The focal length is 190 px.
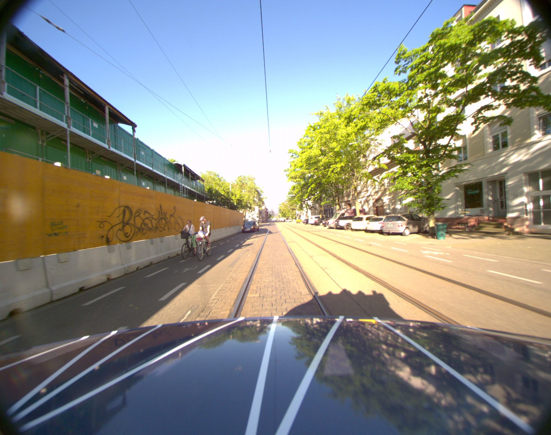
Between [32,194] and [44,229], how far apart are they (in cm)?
77

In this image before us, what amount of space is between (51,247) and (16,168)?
170 centimetres

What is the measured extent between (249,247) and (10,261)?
29.5ft

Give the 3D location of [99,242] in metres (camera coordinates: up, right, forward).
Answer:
(-0.66, -5.06, 5.51)

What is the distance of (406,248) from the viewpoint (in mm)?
9765

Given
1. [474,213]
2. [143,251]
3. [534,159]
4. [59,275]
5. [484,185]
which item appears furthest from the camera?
[474,213]

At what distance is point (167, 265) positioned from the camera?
8.14 meters

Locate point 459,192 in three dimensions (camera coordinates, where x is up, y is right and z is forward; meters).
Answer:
(2.08, 14.25, 15.05)

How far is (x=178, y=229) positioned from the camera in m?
10.1

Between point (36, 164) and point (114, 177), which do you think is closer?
point (36, 164)

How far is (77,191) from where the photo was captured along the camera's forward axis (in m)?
4.86

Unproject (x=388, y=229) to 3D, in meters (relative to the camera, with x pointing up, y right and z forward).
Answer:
(-0.70, 8.07, 13.89)

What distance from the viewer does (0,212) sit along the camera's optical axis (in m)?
3.51

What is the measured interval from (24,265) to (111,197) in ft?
8.60

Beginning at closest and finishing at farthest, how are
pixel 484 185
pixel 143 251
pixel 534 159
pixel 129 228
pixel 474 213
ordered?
pixel 129 228
pixel 143 251
pixel 534 159
pixel 484 185
pixel 474 213

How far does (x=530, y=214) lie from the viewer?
10.9 metres

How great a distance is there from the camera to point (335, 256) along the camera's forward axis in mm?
8118

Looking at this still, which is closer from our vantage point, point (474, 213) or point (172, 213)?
point (172, 213)

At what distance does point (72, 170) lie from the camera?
33.4ft

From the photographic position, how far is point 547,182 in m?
11.1

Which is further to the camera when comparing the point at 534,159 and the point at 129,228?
the point at 534,159

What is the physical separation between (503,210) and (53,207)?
69.8 feet

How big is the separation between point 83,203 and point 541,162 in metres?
19.8
